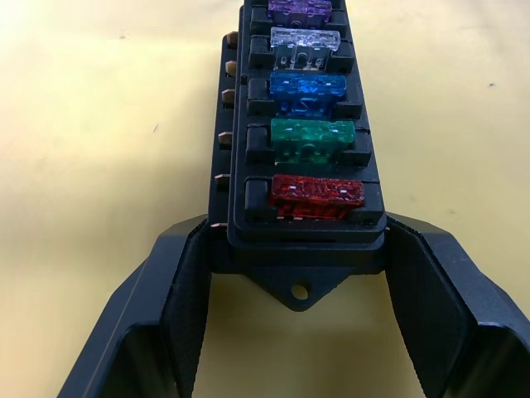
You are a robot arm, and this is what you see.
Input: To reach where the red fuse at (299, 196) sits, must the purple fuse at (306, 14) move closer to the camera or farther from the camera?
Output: closer
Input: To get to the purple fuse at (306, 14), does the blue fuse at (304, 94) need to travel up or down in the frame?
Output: up
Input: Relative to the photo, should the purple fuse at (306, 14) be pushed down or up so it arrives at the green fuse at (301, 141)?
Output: down
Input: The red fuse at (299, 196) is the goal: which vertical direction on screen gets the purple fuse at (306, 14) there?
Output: down
